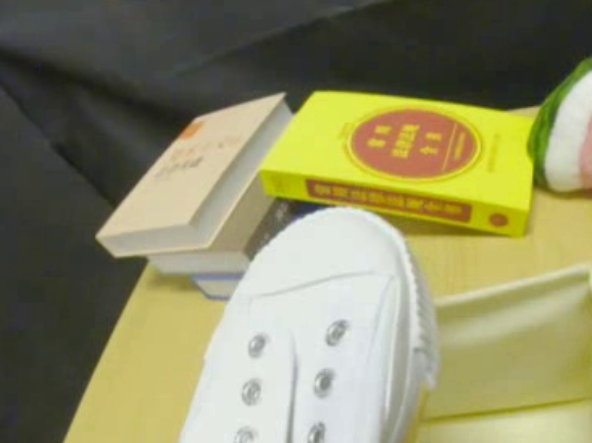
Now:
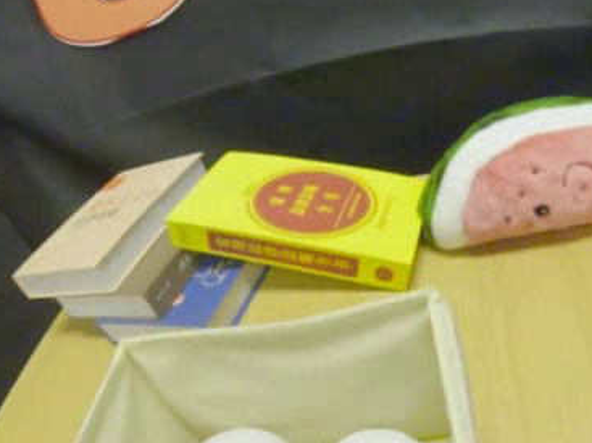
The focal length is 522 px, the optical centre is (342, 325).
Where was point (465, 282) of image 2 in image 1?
[583, 226]
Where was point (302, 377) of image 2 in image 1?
[445, 348]
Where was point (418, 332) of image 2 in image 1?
[575, 308]
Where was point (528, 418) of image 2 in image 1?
out of view
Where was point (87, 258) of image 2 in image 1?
[177, 214]
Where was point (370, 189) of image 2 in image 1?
[473, 128]
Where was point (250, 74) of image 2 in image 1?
[327, 11]
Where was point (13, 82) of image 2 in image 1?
[67, 39]
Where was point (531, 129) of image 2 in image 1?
out of view
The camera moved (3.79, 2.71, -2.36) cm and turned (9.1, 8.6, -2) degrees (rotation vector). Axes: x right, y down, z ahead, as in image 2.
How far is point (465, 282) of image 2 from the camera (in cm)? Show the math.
Match in image 1: (583, 226)
Lens distortion: too large to triangulate
Depth by eye ≈ 52.0 cm
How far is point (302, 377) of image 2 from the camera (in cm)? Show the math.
Match in image 1: (445, 348)
Lens distortion: too large to triangulate
Depth by eye ≈ 32.0 cm
